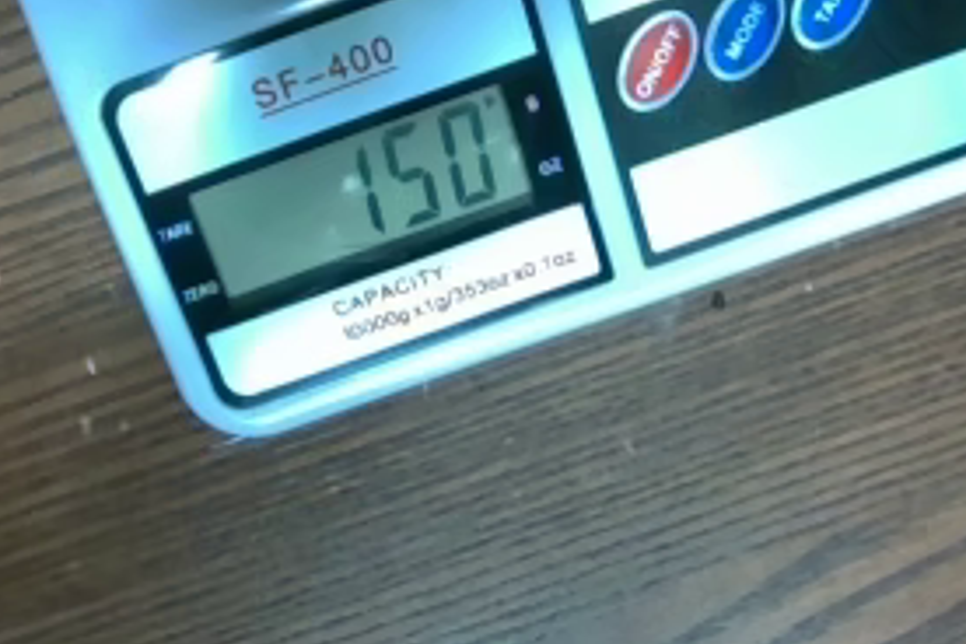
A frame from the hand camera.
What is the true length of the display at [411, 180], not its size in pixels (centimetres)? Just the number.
5.2

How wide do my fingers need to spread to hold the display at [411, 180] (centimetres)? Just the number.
1.8

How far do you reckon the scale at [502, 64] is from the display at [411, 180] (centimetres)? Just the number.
2.3

